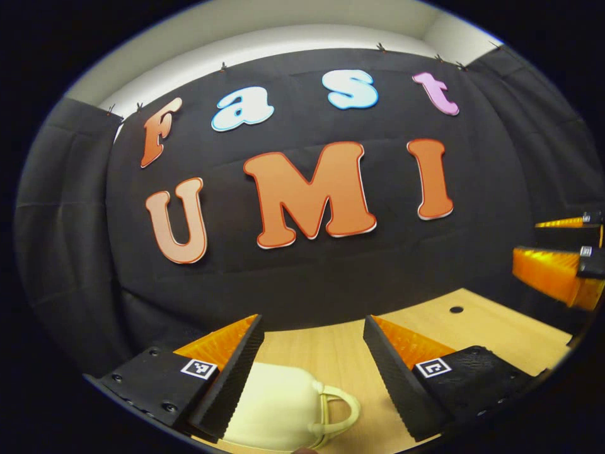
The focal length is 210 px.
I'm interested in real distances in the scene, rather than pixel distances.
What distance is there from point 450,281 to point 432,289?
9.4cm

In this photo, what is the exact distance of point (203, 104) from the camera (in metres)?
0.610

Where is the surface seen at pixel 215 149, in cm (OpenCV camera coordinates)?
(-31.7, -31.8, 63.0)

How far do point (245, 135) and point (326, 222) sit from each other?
445 millimetres

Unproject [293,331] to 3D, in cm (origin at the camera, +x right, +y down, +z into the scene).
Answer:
(-4.2, 49.9, 74.3)

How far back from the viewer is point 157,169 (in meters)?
0.658

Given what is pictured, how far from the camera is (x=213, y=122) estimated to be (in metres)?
0.617

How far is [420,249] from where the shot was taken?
652 mm

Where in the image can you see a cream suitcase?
(280,409)

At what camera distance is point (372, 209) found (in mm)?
649

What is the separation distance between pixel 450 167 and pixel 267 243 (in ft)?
2.467

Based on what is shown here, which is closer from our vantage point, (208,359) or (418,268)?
(208,359)

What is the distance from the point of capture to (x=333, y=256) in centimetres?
68.4

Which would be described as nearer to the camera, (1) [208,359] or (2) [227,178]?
(1) [208,359]

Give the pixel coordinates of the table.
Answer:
[478,328]

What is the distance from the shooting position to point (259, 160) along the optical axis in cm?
62.9

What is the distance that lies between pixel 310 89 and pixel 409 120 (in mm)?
390

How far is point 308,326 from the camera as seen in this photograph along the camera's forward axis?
29.20 inches
